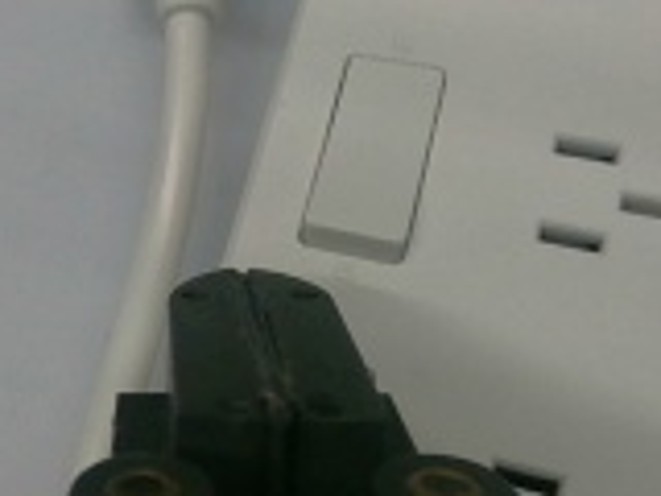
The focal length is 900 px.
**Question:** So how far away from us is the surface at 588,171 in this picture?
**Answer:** Estimated at 12.4 centimetres.

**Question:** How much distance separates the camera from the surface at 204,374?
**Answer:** I'd say 7.9 centimetres.

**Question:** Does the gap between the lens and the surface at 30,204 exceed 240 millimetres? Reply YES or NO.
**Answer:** NO

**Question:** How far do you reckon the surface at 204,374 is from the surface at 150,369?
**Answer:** Somewhere around 3.0 centimetres.

